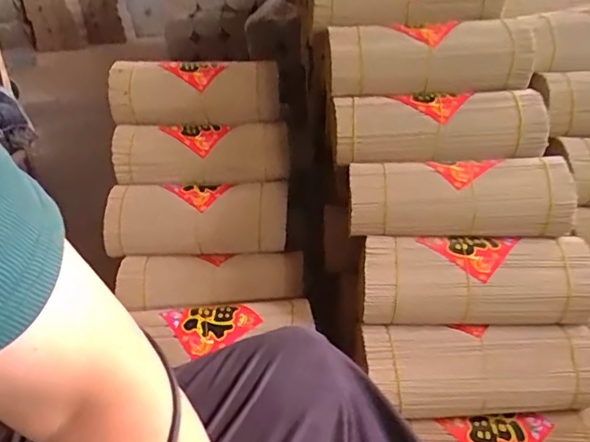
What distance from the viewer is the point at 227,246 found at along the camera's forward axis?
912 millimetres

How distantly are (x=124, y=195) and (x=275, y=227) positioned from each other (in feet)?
0.922

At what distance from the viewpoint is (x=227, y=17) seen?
228.6 cm

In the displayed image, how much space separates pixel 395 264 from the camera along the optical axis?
2.402ft

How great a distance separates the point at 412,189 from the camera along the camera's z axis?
2.494 feet

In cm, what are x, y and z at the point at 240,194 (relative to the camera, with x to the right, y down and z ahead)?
(-9.8, -4.8, 91.7)

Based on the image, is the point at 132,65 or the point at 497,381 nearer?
the point at 497,381

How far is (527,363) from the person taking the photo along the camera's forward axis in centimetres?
70.3

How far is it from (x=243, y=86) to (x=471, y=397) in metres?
0.676

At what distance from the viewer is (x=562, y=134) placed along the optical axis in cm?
89.8

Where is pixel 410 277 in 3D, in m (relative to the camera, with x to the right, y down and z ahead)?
(0.163, 0.080, 0.728)

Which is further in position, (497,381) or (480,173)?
(480,173)

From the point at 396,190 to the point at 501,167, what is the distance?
0.539ft

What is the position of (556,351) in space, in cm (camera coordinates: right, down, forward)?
(36.1, 18.1, 71.1)

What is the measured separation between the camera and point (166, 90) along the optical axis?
3.169ft

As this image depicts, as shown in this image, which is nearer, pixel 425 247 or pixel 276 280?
pixel 425 247

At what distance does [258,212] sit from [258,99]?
0.786ft

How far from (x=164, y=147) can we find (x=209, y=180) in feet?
0.365

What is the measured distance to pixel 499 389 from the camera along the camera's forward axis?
0.688 metres

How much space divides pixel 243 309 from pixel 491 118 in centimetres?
49.3

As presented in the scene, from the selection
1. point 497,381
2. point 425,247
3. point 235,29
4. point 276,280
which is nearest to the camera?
point 497,381

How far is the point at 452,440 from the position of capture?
686mm

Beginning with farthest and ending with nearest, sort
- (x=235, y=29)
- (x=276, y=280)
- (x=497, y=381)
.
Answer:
(x=235, y=29) > (x=276, y=280) > (x=497, y=381)
